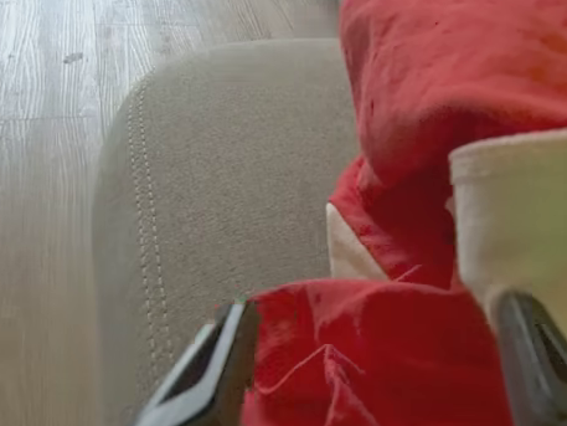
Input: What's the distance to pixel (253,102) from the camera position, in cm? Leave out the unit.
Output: 32.7
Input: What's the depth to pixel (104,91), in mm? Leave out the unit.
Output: 961
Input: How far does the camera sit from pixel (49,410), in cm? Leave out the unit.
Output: 58.1
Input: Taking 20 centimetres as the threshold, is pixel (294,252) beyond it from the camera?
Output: Yes
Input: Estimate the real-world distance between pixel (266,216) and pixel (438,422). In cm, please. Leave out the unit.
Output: 14.5
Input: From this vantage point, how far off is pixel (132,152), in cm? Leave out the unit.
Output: 33.4
